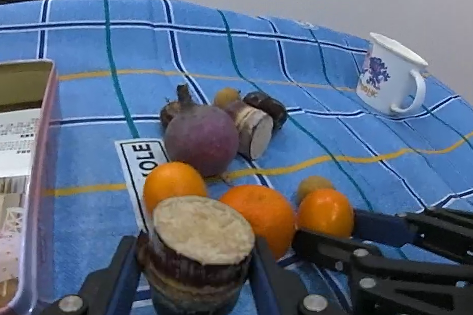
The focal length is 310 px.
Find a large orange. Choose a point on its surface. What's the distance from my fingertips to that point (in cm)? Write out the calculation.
Where the fingertips would meet: at (193, 246), depth ~ 13.1 cm
Large orange: at (272, 216), depth ~ 15.1 cm
Forward = object depth - fingertip depth = 15.1 - 13.1 = 2.0 cm
Right of the fingertips ~ 3.9 cm
Down from the fingertips ~ -1.0 cm
Straight-line distance = sqrt(forward**2 + right**2 + down**2) = sqrt(2.0**2 + 3.9**2 + (-1.0)**2) = 4.5 cm
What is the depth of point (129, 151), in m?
0.222
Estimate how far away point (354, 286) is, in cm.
10.3
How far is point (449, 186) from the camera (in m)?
0.258
